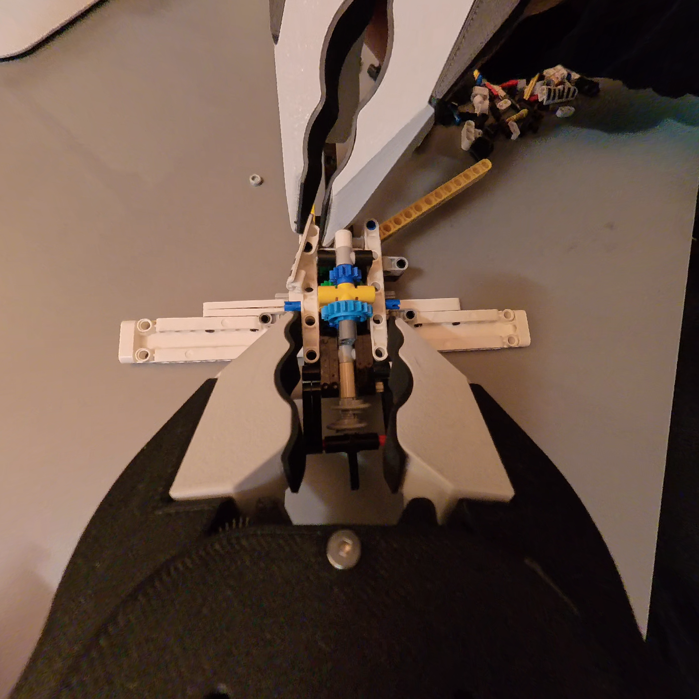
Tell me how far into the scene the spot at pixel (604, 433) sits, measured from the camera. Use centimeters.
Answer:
17.4 cm
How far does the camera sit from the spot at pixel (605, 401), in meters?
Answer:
0.181 m
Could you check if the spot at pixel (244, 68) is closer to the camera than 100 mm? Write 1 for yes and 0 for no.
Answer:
0
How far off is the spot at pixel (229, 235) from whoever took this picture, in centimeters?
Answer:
19.2 cm
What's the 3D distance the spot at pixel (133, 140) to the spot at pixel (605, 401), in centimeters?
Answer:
36.0 cm
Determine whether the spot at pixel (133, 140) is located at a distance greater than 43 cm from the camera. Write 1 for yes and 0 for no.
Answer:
0
